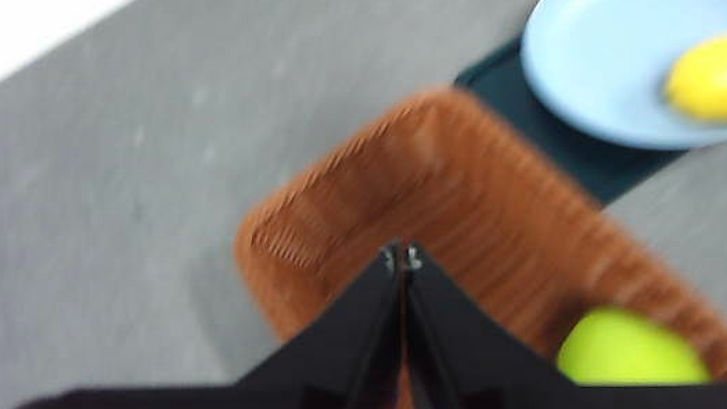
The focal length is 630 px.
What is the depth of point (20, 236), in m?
0.56
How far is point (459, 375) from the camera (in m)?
0.08
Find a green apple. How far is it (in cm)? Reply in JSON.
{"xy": [615, 347], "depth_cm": 31.5}
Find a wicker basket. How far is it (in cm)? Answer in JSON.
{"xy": [436, 173], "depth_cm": 48.0}
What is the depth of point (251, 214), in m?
0.44
